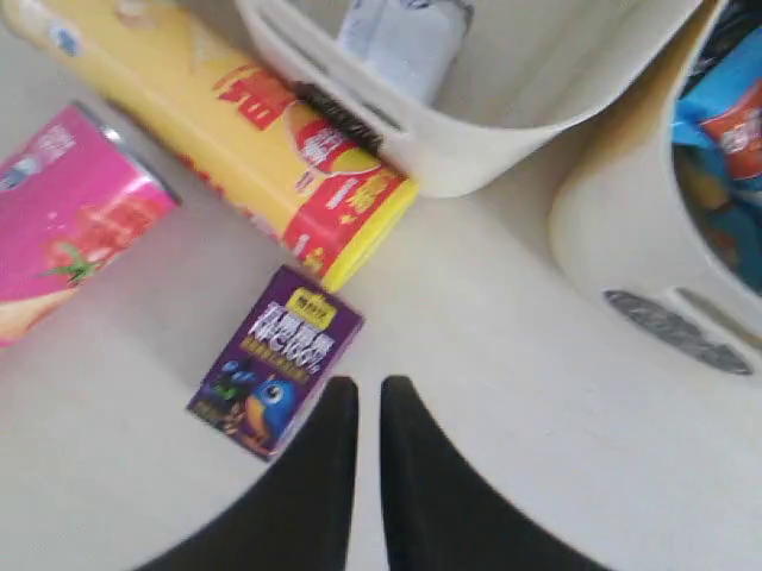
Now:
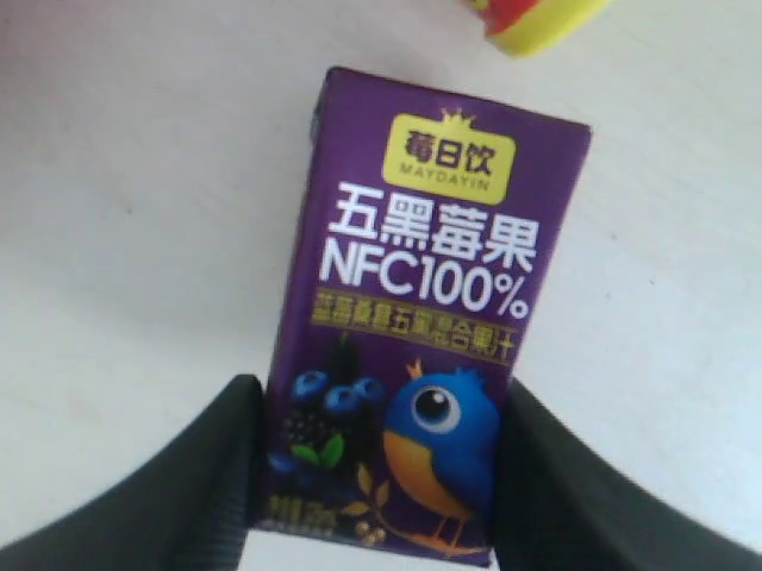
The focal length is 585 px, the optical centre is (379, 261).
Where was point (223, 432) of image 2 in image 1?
on the gripper
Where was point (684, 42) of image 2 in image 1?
[422, 291]
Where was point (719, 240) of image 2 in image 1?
[440, 386]
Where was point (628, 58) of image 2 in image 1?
[396, 295]
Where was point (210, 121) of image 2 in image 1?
[205, 299]
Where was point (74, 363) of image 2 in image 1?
[114, 404]
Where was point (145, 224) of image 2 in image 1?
[165, 340]
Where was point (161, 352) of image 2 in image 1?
[156, 404]
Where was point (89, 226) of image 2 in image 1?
[140, 338]
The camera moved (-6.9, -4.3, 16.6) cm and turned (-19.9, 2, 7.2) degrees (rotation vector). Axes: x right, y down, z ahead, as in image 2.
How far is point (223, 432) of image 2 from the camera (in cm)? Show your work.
Same point in image 1: it moves with the camera, so can't triangulate
Estimated depth ≈ 9.2 cm
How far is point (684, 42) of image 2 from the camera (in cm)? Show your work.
Same point in image 1: (422, 291)
Lens distortion: small
With the camera's turn undone = (422, 291) rotated by (19.9, -2, -7.2) degrees = (393, 79)
Parallax in x = 393 - 684 = -291 px
Pixels from centre = 393 - 379 = 14 px
Depth = (focal length * move right - pixels from centre * move ahead) / parallax = (585 * (-6.9) - 14 * 16.6) / (-291) = (-4036.5 - 232.4) / (-291) = -4268.9 / (-291) = 14.7 cm
